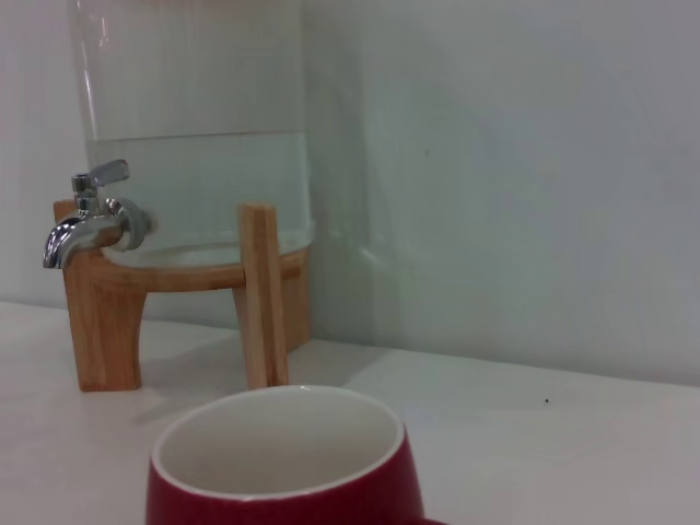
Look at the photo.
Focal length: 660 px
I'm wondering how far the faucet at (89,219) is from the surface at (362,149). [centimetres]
22.8 cm

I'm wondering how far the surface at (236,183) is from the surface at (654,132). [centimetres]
27.7 cm

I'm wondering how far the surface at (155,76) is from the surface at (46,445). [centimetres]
24.6 cm

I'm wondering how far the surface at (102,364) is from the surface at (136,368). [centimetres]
2.5 cm

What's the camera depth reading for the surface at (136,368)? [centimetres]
51.5 cm

